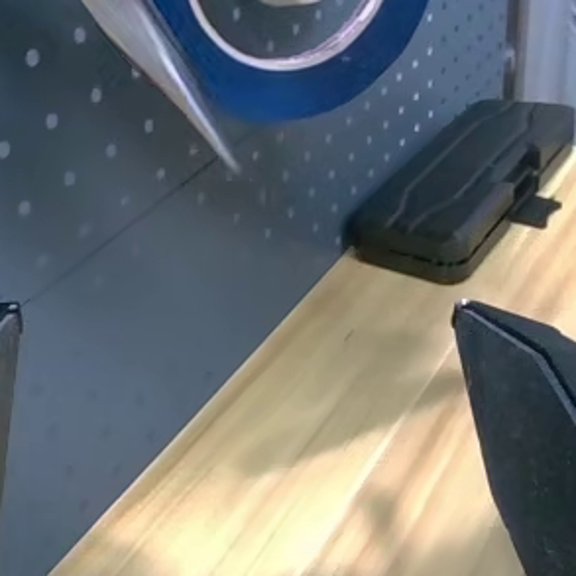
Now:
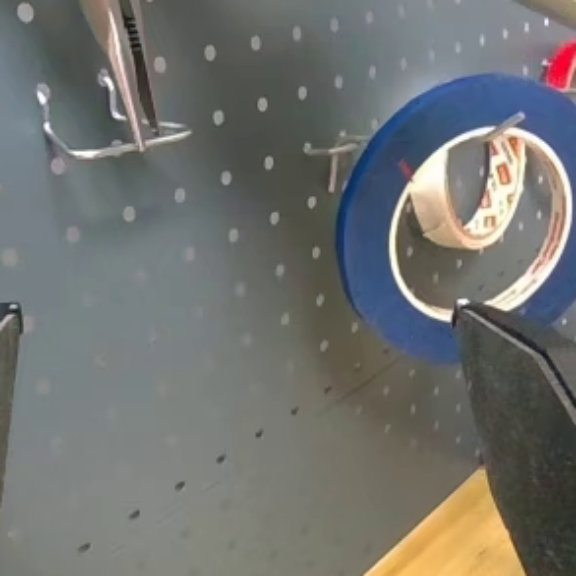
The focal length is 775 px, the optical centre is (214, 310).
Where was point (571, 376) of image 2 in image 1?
on the gripper
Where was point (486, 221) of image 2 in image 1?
out of view
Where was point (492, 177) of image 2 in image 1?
out of view
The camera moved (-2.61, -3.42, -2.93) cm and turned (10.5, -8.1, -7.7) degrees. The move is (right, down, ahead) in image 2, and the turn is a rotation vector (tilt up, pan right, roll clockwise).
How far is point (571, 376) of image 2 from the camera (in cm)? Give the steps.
Match in image 1: it moves with the camera, so can't triangulate
Depth by eye ≈ 9.8 cm
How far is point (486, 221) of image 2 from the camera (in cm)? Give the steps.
Match in image 1: out of view, so can't triangulate
Depth by eye ≈ 41.5 cm
